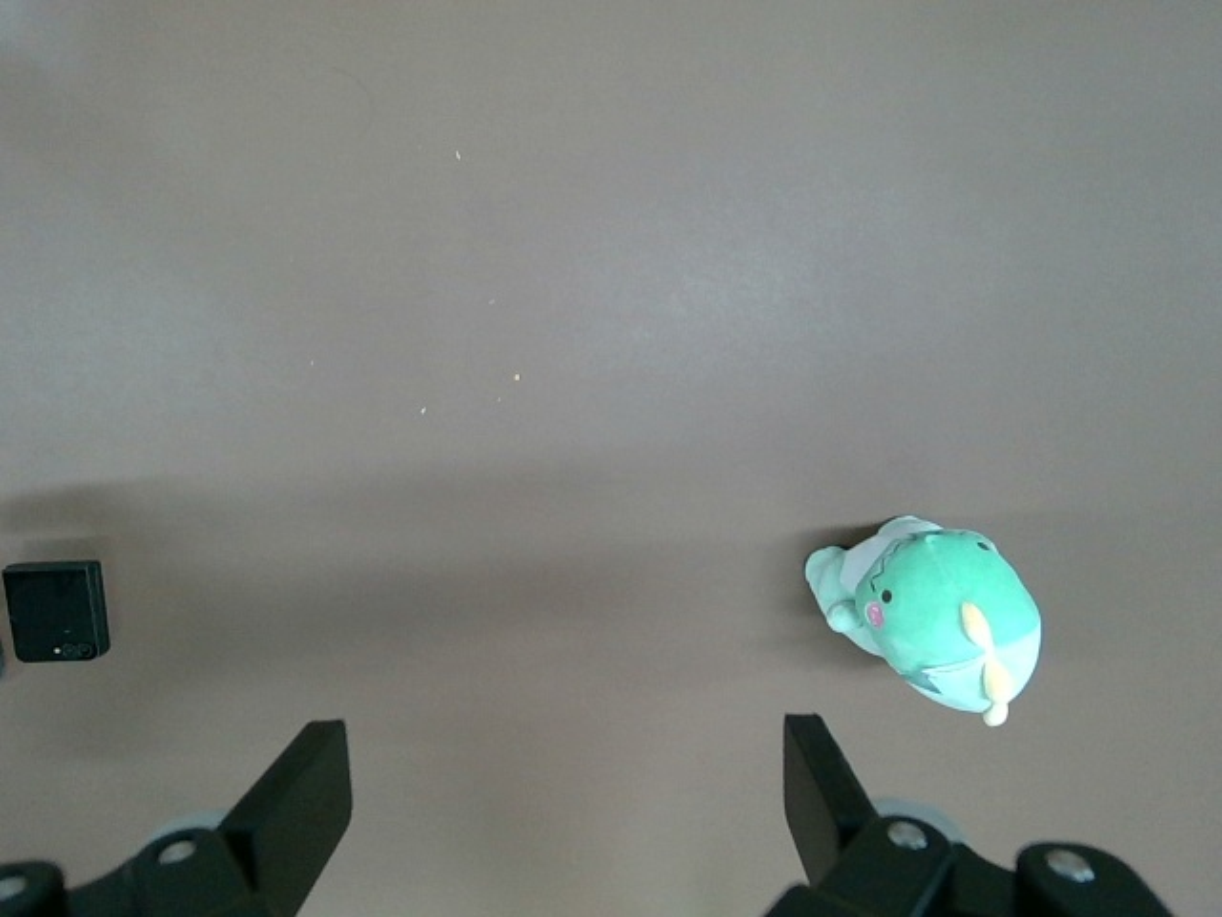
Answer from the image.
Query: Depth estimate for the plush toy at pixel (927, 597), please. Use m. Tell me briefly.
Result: Looks like 0.440 m.
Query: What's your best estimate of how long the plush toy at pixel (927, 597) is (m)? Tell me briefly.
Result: About 0.143 m.
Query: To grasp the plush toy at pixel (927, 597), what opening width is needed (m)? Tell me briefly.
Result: About 0.101 m across.
